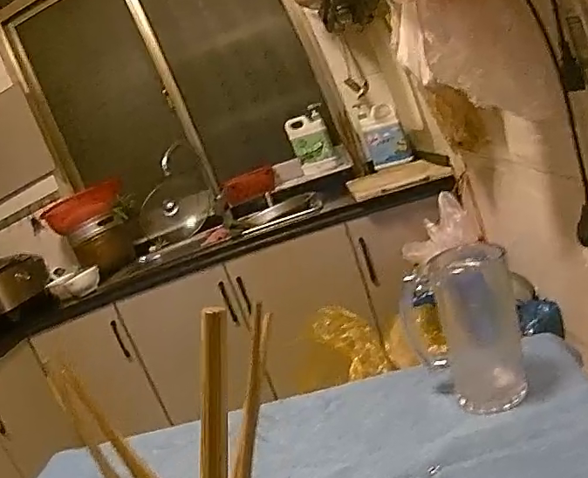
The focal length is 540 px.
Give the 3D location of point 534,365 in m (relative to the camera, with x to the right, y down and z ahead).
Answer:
(0.272, 0.122, 0.548)

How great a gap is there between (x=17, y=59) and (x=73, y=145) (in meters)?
0.48

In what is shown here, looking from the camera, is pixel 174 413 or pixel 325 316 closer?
pixel 325 316

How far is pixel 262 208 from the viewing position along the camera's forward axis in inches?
77.75

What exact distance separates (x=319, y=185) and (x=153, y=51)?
2.789ft

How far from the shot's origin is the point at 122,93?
82.03 inches

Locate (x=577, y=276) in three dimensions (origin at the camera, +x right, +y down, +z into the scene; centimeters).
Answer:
(45.3, 2.7, 77.5)

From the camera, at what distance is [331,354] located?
34.18 inches

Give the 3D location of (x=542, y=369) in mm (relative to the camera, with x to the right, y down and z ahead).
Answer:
(276, 123, 534)

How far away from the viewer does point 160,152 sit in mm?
2129

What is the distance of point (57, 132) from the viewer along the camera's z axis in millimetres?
2101

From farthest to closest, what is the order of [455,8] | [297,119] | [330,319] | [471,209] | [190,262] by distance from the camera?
1. [297,119]
2. [190,262]
3. [471,209]
4. [330,319]
5. [455,8]

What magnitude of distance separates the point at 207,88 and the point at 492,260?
71.11 inches

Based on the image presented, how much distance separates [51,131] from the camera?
82.02 inches

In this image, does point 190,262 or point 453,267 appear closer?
point 453,267

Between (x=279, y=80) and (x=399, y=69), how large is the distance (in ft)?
2.08

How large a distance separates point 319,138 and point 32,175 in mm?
1161

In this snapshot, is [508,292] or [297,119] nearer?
[508,292]

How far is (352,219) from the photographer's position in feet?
4.95

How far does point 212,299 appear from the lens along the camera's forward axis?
157.1cm

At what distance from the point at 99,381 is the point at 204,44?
4.479ft

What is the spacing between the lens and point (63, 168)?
2087mm

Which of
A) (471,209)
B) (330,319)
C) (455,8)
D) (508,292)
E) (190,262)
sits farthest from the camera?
(190,262)
